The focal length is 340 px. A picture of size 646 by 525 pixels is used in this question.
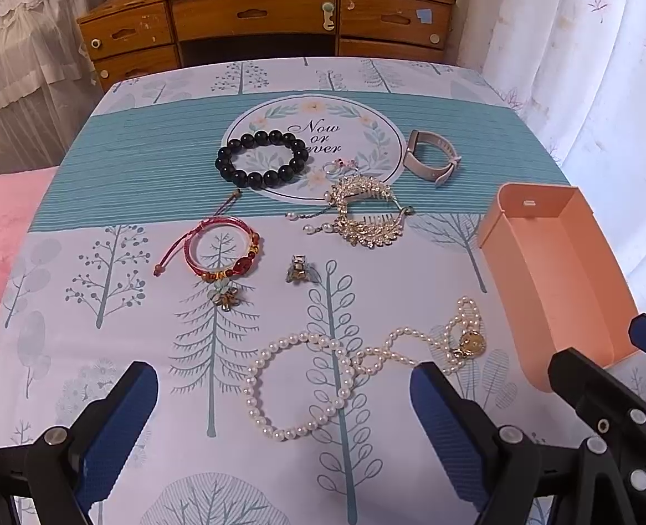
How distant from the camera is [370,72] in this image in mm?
469

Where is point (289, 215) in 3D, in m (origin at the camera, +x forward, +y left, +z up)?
(0.288, 0.028, 0.040)

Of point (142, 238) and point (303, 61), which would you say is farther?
point (303, 61)

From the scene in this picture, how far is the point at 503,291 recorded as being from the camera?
0.252 meters

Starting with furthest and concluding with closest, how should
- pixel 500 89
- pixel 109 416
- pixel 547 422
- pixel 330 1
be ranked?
pixel 330 1 → pixel 500 89 → pixel 547 422 → pixel 109 416

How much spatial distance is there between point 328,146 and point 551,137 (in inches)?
19.51

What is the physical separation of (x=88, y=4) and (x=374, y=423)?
1471mm

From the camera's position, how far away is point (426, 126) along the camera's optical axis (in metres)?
0.390

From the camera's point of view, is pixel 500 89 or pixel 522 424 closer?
pixel 522 424

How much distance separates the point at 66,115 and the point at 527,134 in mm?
1331

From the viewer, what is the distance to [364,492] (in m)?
0.176

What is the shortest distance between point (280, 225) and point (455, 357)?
0.176 meters

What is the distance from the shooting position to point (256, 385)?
0.696 feet

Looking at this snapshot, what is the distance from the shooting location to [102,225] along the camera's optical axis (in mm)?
280

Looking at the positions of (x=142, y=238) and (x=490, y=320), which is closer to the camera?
(x=490, y=320)

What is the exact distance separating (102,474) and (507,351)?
0.264m

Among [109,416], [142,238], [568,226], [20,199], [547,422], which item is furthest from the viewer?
[20,199]

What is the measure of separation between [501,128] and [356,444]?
0.438 meters

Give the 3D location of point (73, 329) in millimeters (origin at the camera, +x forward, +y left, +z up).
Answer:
(220, 202, -55)

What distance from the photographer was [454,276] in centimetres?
26.7

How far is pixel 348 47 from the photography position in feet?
2.908

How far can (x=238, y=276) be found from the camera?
0.257 m

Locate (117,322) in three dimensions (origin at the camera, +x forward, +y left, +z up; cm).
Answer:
(22.8, 15.9, -4.7)
